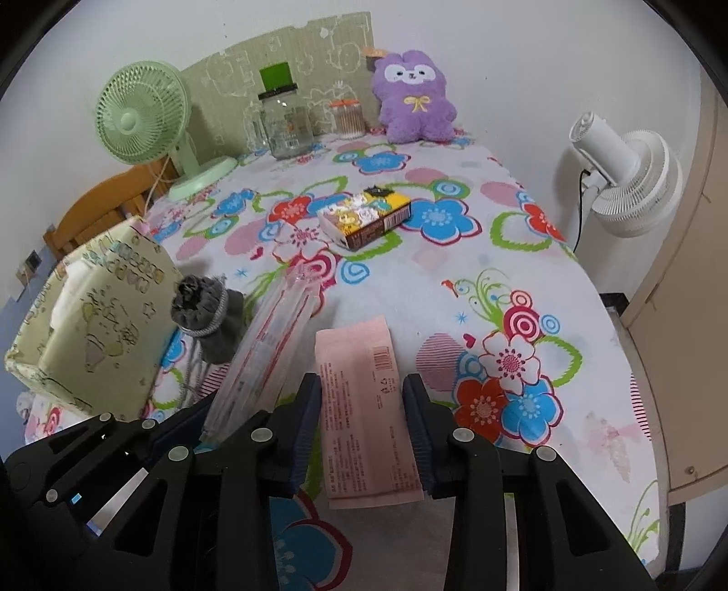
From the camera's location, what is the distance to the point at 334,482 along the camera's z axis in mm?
103

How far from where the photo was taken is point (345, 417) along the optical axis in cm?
11.6

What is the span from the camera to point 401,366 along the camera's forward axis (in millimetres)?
161

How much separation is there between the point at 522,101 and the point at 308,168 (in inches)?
20.00

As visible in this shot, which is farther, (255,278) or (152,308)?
(255,278)

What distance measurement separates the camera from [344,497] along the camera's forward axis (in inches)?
3.88

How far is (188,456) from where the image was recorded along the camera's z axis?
0.207 ft

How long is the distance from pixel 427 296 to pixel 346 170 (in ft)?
0.861

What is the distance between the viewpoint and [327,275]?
221mm

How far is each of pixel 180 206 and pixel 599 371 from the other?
2.067 ft

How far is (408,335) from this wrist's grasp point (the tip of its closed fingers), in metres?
0.058

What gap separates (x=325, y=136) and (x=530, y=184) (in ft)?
1.716

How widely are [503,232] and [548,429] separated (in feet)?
0.578

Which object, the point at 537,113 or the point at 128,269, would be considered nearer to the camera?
the point at 128,269

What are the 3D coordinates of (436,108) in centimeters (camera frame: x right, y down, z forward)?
(12.6, -34.0, 36.7)

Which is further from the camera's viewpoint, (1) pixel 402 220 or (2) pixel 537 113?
(2) pixel 537 113

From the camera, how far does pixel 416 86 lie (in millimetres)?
354

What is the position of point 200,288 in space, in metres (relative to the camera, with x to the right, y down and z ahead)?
(-0.102, -0.015, 0.157)

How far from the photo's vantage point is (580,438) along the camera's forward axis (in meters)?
0.110

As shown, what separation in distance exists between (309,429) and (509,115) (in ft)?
2.293

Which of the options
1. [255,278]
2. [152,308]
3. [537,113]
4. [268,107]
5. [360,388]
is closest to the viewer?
[360,388]

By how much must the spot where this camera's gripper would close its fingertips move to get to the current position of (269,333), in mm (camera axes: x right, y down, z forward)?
(-48, -26, 9)

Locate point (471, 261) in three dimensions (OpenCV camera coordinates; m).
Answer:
(0.086, -0.040, 0.207)

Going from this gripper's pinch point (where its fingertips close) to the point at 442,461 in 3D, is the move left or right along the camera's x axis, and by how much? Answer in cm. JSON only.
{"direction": "right", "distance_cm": 2.2}

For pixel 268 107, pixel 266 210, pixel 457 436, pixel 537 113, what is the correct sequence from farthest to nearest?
pixel 537 113 → pixel 268 107 → pixel 266 210 → pixel 457 436

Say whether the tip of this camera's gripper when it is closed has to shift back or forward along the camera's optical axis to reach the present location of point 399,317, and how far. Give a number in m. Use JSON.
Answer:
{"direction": "forward", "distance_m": 0.055}

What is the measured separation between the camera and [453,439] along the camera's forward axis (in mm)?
75
